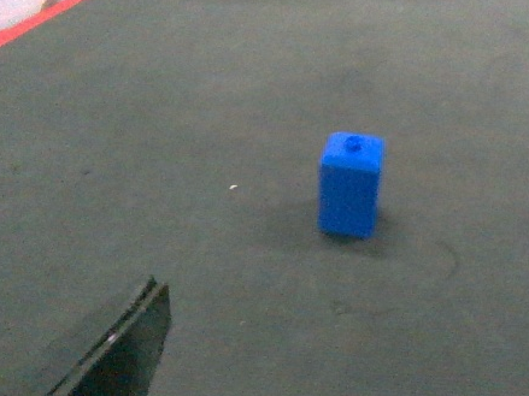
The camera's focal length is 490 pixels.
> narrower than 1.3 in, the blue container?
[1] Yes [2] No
2
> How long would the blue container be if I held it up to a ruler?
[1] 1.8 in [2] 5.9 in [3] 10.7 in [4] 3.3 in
4
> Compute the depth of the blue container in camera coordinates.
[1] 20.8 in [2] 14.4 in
2
